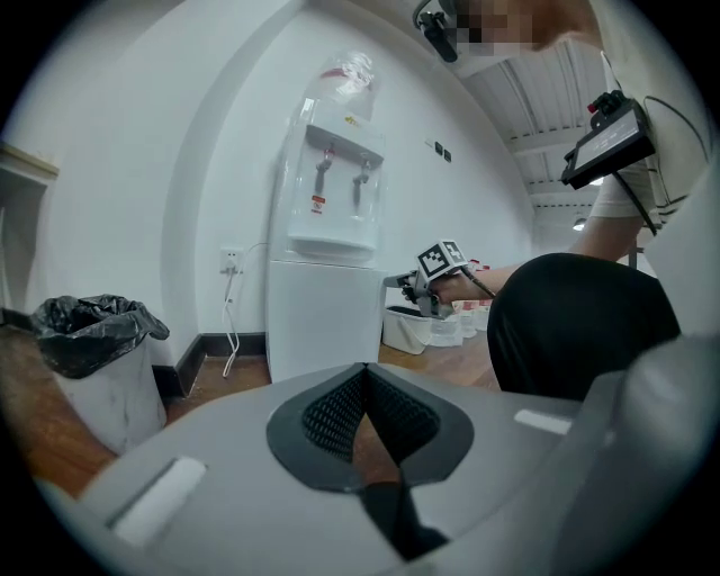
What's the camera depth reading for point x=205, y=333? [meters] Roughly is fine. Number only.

0.50

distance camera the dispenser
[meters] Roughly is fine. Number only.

0.42

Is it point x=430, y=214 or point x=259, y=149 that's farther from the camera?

point x=430, y=214

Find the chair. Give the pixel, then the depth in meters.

Not in frame.

